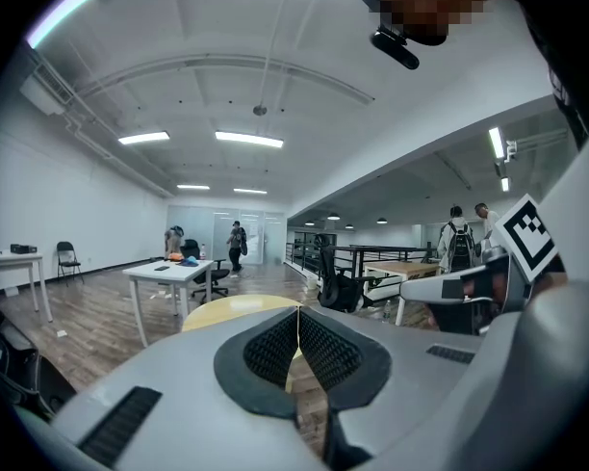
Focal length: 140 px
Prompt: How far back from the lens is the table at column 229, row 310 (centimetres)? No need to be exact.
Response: approx. 66 centimetres

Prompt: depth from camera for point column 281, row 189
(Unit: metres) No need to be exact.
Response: approx. 6.19 metres

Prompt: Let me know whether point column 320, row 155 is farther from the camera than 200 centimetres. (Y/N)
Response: Y

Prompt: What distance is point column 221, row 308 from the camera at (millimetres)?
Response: approx. 667 millimetres

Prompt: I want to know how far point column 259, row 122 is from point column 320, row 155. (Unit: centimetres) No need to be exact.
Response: approx. 174 centimetres

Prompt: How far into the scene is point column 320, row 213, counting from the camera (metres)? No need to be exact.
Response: approx. 6.41 metres

